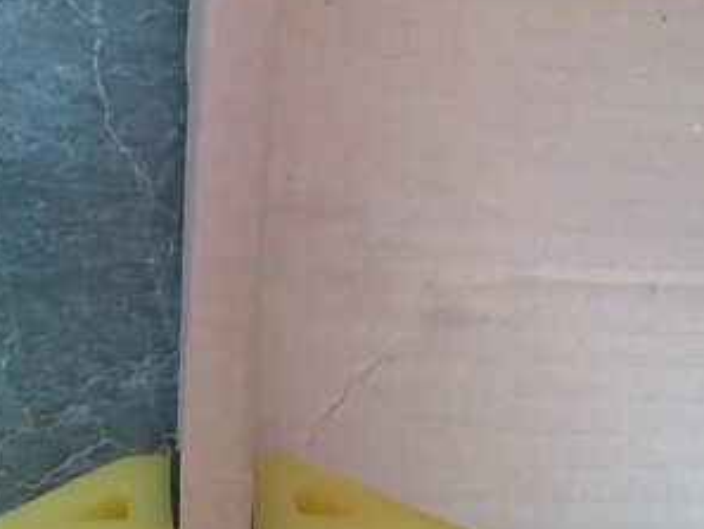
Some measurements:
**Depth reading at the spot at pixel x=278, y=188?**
~116 mm

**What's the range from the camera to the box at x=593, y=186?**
~132 mm

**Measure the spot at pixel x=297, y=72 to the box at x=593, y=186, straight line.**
~44 mm

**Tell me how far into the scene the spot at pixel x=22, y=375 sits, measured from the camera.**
~108 mm

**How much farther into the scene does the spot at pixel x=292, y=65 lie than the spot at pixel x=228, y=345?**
~46 mm

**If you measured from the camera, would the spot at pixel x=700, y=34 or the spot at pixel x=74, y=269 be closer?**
the spot at pixel x=74, y=269

